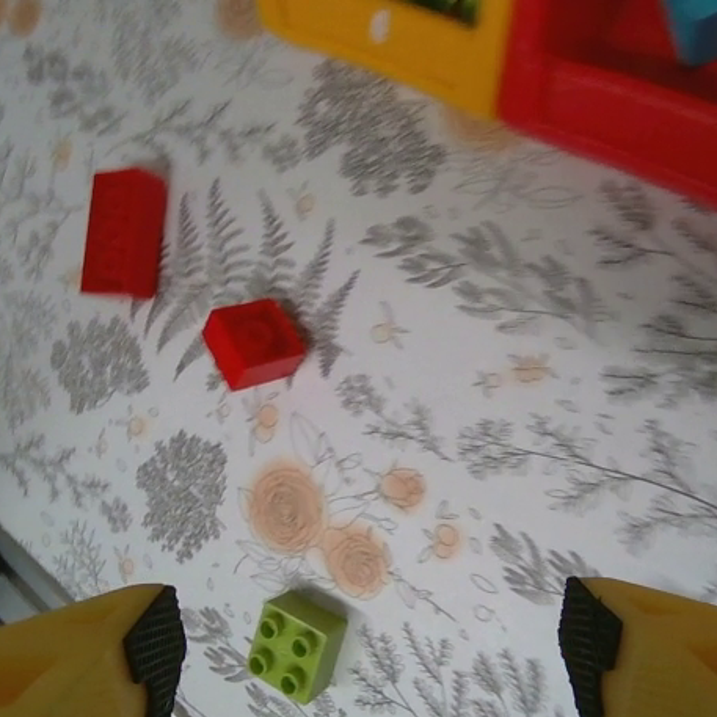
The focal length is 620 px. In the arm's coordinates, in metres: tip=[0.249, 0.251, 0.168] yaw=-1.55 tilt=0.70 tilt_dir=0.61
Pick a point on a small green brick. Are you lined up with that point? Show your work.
Small green brick: pixel (298, 644)
Where the gripper would land, going straight down: (539, 515)
Offset right in the picture: about -0.094 m
Offset up in the picture: about -0.052 m
Picture right, in the arm's axes = (cos(yaw), sin(yaw)) = (cos(-1.55), sin(-1.55)) = (0.021, -1.000)
Picture up, in the arm's axes = (-sin(yaw), cos(yaw)) = (1.000, 0.021)
Move = offset right * picture right + offset up * picture up = -0.094 * (0.021, -1.000) + (-0.052) * (1.000, 0.021) = (-0.054, 0.093) m
Goal = tip + move = (0.249, 0.251) + (-0.054, 0.093) = (0.195, 0.344) m
Length of the move = sqrt((-0.054)^2 + 0.093^2) = 0.108 m
Lined up (within 0.02 m)? 0.108 >= 0.02, so no
